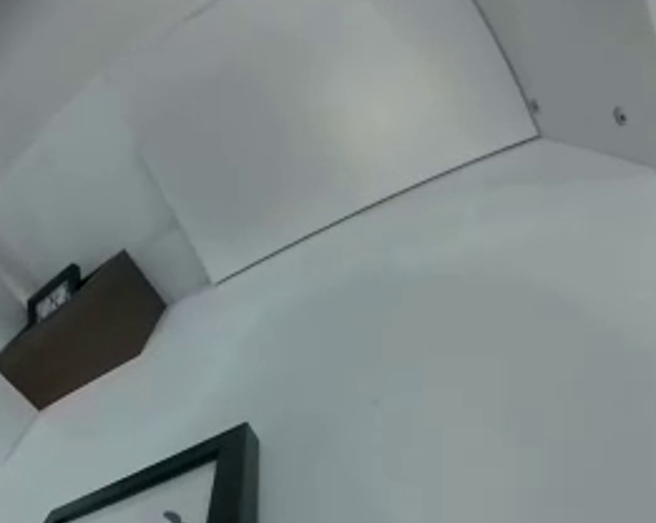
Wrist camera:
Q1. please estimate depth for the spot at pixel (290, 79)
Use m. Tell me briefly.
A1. The camera is 0.420 m from the spot at pixel (290, 79).

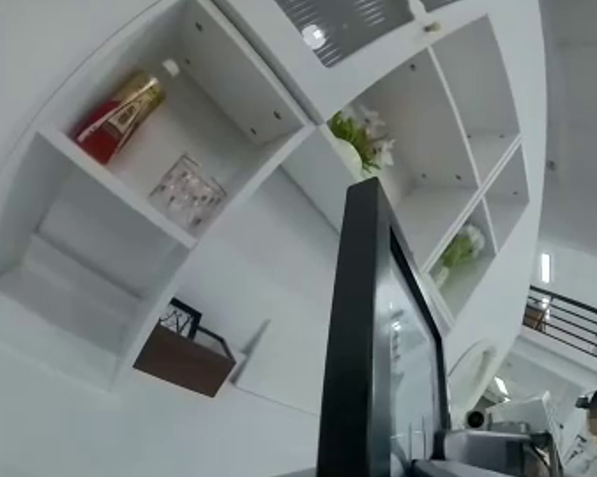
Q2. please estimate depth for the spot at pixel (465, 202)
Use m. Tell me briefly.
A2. The camera is 0.652 m from the spot at pixel (465, 202).

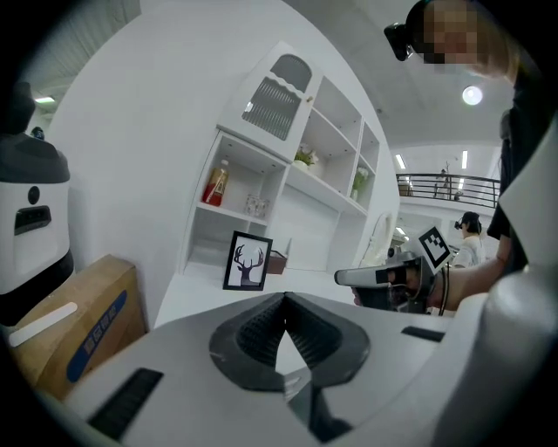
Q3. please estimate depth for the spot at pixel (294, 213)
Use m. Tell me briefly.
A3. The camera is 0.835 m from the spot at pixel (294, 213).

